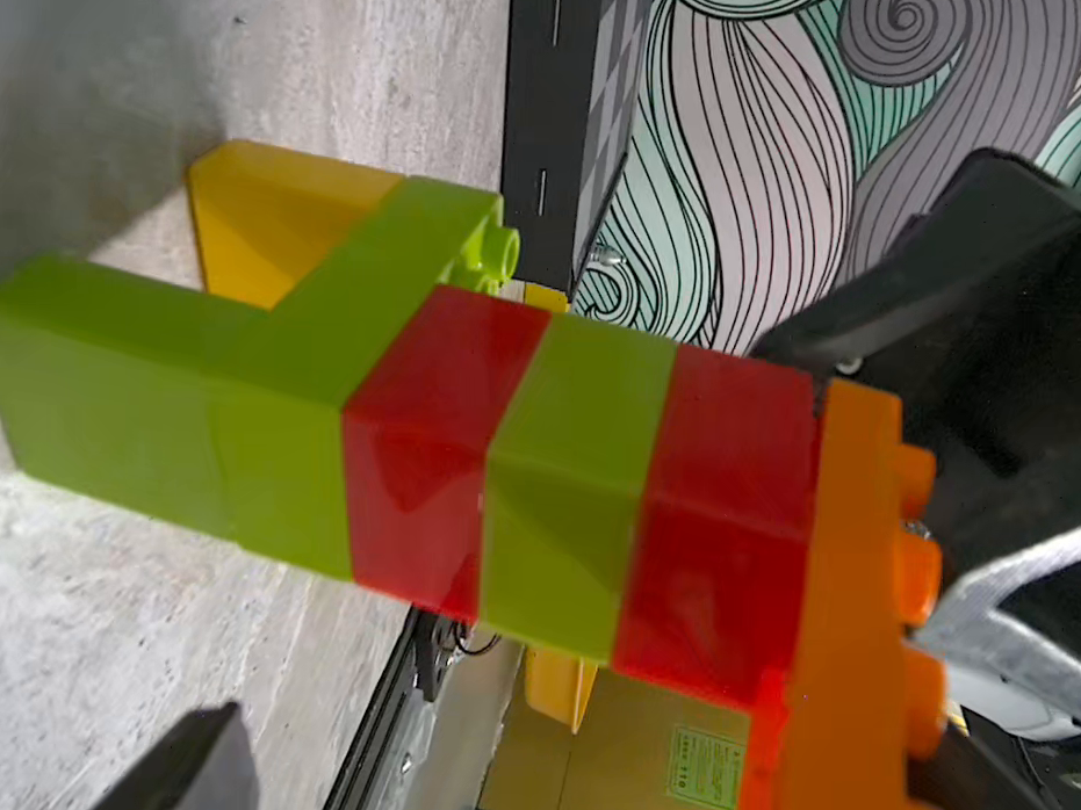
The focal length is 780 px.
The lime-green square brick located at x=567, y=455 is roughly 2 cm across.
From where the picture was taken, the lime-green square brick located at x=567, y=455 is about 9 cm away.
